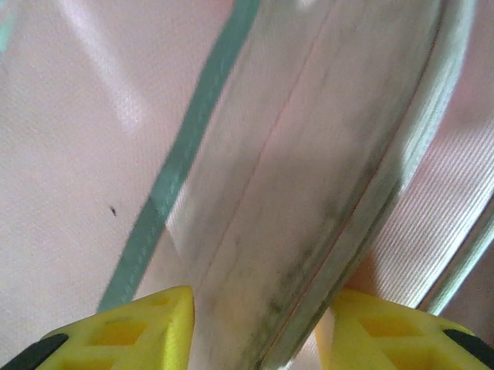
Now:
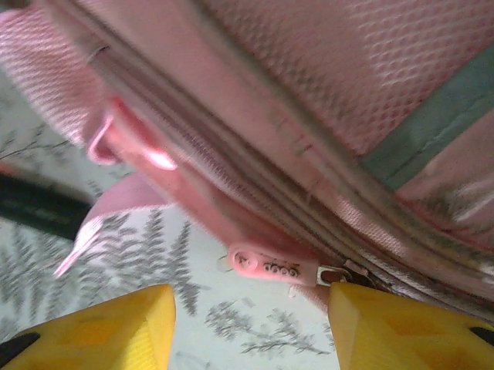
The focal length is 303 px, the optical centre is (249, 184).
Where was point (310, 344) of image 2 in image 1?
out of view
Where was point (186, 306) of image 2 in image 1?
out of view
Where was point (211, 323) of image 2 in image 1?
out of view
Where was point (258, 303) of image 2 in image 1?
out of view
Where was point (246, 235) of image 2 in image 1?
out of view
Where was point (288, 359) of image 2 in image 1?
out of view
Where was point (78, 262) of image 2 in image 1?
out of view
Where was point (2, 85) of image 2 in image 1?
out of view
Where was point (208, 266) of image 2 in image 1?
out of view
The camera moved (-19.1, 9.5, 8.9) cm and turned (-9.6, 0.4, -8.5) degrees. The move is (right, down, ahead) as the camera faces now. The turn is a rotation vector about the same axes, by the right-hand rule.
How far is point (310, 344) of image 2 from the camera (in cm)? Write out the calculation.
Match in image 1: out of view, so can't triangulate
Estimated depth ≈ 13.7 cm
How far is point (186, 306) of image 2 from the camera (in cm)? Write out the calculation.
Match in image 1: out of view, so can't triangulate
Estimated depth ≈ 15.5 cm
